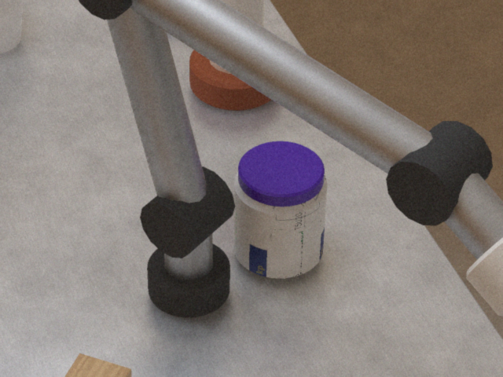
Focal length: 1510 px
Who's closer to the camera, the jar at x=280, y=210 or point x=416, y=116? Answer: jar at x=280, y=210
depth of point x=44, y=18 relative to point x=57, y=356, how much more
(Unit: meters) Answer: 0.38
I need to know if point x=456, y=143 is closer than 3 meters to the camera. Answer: yes
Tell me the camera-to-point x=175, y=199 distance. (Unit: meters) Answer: 1.27
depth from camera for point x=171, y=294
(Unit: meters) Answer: 1.32
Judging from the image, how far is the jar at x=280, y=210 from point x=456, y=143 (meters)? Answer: 0.25
